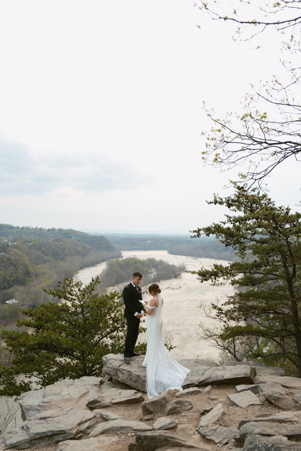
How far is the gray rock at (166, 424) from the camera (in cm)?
361.5
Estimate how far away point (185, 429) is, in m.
3.514
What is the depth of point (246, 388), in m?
4.574
